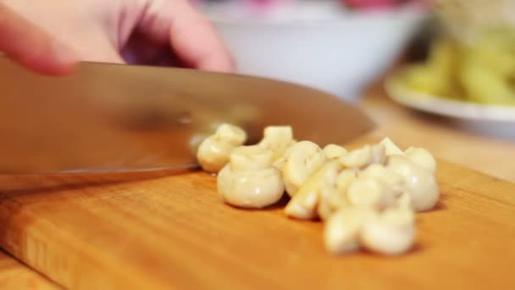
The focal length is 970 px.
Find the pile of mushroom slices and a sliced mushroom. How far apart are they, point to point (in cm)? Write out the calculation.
Pile of mushroom slices: at (327, 185), depth: about 37.8 cm
Sliced mushroom: at (250, 179), depth: about 39.0 cm
Gap across the image: about 3.0 cm
Depth gap = 39.0 - 37.8 = 1.2 cm
Straight-line distance = sqrt(gap across the image^2 + depth gap^2) = sqrt(3.0^2 + 1.2^2) = 3.2 cm
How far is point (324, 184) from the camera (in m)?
0.377
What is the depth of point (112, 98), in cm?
41.2
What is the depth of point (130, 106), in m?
0.419
